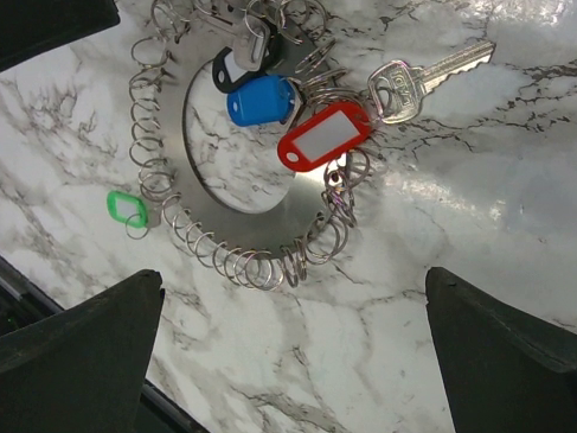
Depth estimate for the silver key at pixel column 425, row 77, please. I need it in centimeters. about 18.5 cm
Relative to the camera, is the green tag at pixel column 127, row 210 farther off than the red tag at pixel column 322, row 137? yes
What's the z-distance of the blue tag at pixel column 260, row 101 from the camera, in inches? about 9.2 in
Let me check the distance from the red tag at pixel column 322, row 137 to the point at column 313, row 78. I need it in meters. about 0.026 m
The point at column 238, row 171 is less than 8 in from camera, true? no
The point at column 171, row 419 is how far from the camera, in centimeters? about 40.5 cm
